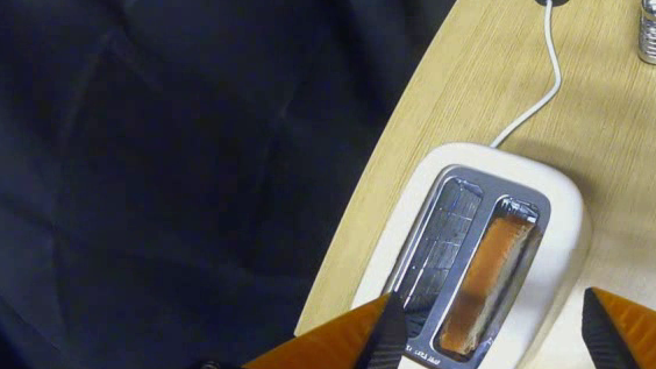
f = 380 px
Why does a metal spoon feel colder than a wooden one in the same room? Metal conducts heat away from your hand faster than wood does.
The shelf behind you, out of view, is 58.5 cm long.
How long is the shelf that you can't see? 58.5 cm
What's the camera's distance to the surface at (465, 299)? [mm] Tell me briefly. Close to 231mm.
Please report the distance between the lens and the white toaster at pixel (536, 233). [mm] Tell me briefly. The white toaster at pixel (536, 233) sits about 209mm away.
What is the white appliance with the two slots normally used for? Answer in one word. Toasting
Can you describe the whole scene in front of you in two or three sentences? A white toaster with two slots sits on a light wooden table, with a slice of bread in one slot and the other slot empty. A white cord runs from the toaster towards the top of the view, and dark fabric fills the left side. Parts of my orange and black gripper show along the bottom edge.
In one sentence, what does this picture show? It shows a white two-slot toaster holding one slice of bread on a wooden table, seen from above with gripper fingers at the bottom edge.
